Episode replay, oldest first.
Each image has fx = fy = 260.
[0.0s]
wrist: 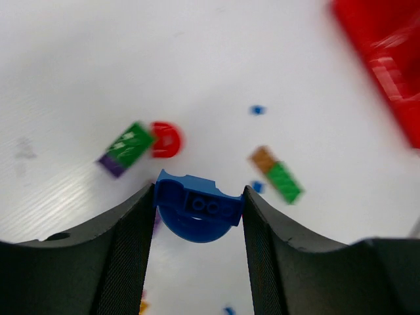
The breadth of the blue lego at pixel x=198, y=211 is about 45 millimetres.
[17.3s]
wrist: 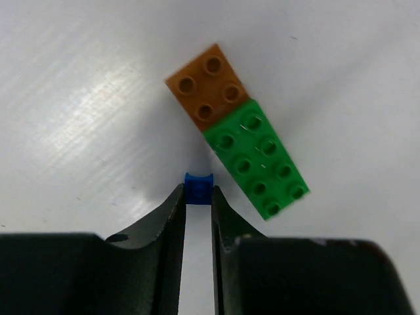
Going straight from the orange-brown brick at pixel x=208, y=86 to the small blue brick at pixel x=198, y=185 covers 53 millimetres.
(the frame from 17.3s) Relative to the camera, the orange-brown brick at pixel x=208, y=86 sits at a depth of 125 millimetres.
